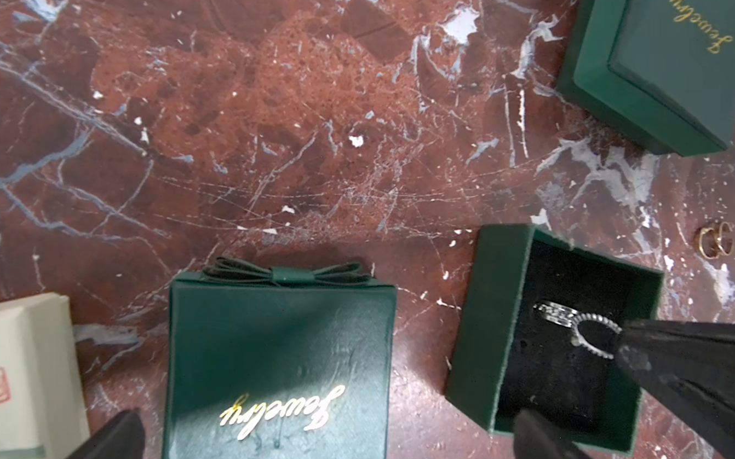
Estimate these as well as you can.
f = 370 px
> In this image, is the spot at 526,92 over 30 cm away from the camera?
No
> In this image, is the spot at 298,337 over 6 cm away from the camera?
Yes
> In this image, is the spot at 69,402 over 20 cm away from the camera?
No
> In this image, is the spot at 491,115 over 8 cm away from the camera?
Yes
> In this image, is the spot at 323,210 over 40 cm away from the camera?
No
